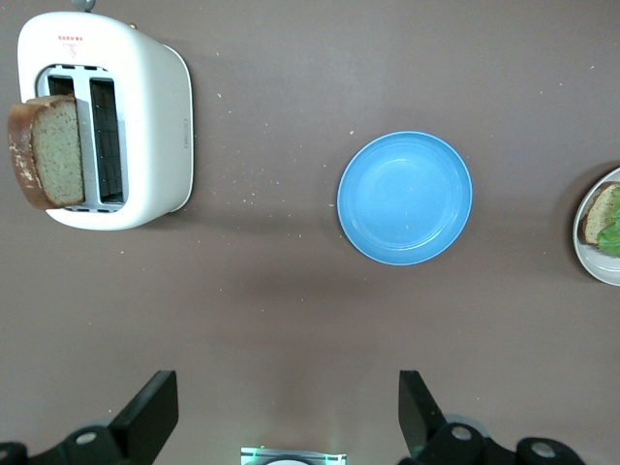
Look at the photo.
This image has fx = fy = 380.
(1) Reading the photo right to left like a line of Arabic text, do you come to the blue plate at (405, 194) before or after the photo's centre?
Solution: before
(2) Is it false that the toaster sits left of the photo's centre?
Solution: no
